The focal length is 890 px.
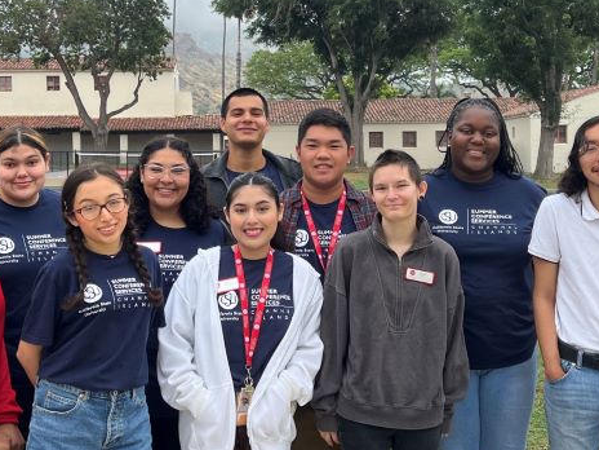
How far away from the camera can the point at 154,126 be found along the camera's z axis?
4824cm

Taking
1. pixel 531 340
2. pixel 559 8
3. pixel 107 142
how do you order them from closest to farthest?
pixel 531 340 < pixel 559 8 < pixel 107 142

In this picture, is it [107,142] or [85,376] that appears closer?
[85,376]

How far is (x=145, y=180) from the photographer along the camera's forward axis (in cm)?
356

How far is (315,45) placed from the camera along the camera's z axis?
40.3m

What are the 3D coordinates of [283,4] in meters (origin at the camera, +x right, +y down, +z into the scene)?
(-0.69, -9.36, 37.32)

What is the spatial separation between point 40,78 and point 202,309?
48935 millimetres

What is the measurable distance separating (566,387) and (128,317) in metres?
1.62

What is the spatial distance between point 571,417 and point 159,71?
46346 mm

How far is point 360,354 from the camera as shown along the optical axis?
325 centimetres

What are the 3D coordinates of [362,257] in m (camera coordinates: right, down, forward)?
(0.23, 0.12, 3.29)

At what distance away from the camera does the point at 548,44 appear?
118 ft

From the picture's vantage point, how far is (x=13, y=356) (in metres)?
3.36

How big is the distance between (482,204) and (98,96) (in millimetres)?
47494

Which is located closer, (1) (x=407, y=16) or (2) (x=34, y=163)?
(2) (x=34, y=163)

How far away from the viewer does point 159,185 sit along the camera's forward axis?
11.7 feet

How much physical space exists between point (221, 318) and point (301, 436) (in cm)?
66

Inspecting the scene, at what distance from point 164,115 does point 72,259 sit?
157 feet

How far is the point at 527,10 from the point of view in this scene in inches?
1406

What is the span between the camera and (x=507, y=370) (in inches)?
142

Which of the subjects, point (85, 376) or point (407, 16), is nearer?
point (85, 376)

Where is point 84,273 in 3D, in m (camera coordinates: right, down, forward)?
(-0.74, 0.16, 3.09)

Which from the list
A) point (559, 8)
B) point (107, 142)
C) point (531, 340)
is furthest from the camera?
point (107, 142)
